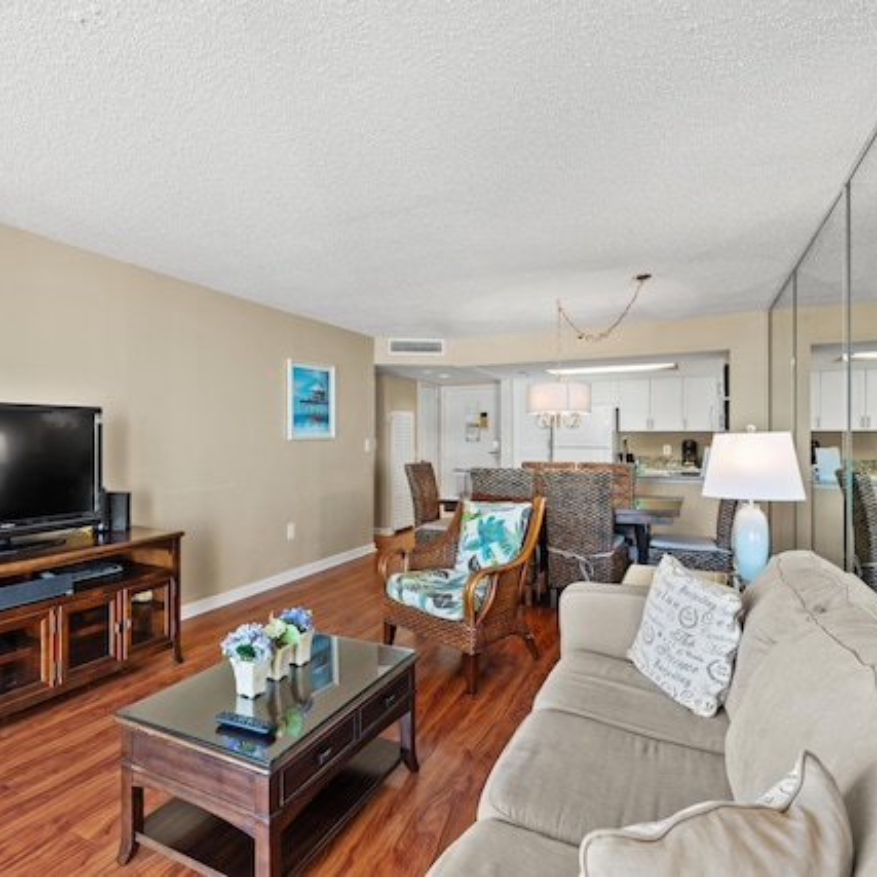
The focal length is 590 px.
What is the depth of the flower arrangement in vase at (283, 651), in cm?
197.0
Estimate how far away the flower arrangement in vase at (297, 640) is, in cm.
204.7
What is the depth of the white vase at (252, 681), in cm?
183.0
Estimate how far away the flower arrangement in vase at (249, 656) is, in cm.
183.1
